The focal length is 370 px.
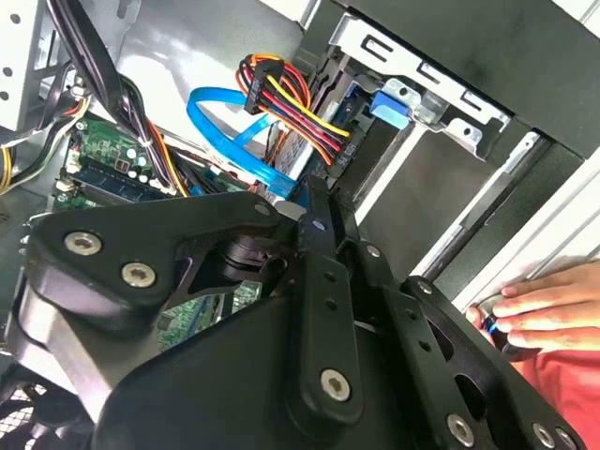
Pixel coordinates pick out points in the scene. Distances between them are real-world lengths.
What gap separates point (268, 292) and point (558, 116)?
0.14m

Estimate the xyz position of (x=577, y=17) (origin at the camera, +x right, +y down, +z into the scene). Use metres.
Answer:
(0.226, -0.166, 0.298)

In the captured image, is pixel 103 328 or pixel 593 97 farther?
pixel 593 97

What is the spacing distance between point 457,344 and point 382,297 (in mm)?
27

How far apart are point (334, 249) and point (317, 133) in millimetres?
73

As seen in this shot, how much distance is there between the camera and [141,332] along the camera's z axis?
71 millimetres

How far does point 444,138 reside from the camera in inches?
10.00

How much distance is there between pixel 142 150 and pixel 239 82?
168 mm

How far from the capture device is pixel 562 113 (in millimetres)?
149

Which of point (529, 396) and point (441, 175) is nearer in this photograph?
point (529, 396)

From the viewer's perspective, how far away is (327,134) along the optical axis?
0.544 ft

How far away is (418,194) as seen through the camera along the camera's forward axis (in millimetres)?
254

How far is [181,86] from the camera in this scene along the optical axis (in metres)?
0.30

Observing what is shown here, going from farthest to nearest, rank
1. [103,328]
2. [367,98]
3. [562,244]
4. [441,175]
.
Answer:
[562,244] > [441,175] > [367,98] > [103,328]

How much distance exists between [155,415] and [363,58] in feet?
0.44

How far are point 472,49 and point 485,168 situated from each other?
0.207ft

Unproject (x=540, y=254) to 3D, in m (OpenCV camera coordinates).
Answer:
(0.267, 0.036, 0.407)

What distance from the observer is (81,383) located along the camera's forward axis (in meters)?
0.07

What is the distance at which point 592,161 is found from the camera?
13.90 inches

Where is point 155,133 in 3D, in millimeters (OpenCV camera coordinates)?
(-98, -60, 252)

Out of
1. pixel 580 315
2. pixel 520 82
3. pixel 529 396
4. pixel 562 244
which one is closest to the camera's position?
pixel 529 396

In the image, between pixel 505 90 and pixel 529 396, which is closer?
pixel 529 396

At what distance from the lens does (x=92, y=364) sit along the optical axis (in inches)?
2.50
